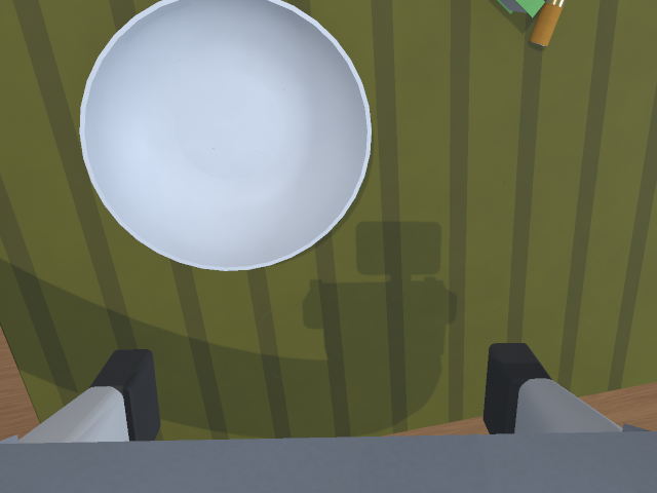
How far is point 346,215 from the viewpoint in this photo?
1.591ft

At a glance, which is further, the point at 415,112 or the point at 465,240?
the point at 465,240

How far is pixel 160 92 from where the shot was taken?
1.354 feet

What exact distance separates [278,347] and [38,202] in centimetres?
23.1

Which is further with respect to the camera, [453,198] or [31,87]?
[453,198]

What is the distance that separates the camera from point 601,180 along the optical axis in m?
0.513

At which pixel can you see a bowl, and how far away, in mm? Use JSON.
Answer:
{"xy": [225, 130], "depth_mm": 434}

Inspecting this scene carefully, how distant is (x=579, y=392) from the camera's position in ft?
2.035

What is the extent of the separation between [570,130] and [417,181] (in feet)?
0.441

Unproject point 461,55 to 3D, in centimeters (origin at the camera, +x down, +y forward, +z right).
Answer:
(-14.4, 44.4, 10.1)

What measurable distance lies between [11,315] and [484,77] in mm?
419

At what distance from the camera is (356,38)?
1.397ft

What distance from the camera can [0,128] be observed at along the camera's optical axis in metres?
0.411

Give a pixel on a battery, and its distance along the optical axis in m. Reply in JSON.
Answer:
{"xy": [546, 22], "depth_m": 0.431}

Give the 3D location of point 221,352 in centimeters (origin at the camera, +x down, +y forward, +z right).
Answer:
(9.4, 52.2, -9.5)

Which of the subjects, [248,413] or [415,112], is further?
[248,413]

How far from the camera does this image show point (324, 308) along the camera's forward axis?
520 mm

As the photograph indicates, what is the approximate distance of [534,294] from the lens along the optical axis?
55.4cm

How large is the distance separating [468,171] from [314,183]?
13.3 cm
